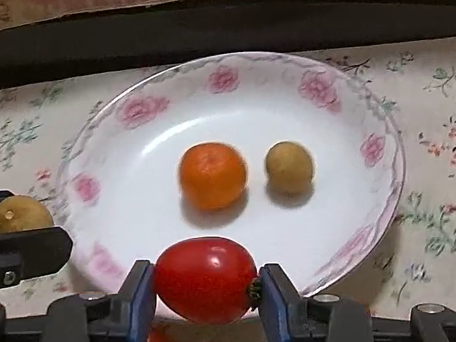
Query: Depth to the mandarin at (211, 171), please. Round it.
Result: 25 cm
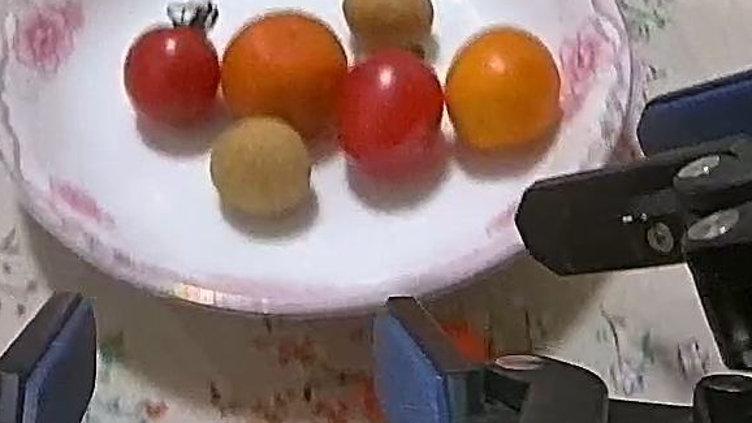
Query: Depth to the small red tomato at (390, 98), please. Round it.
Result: 26 cm
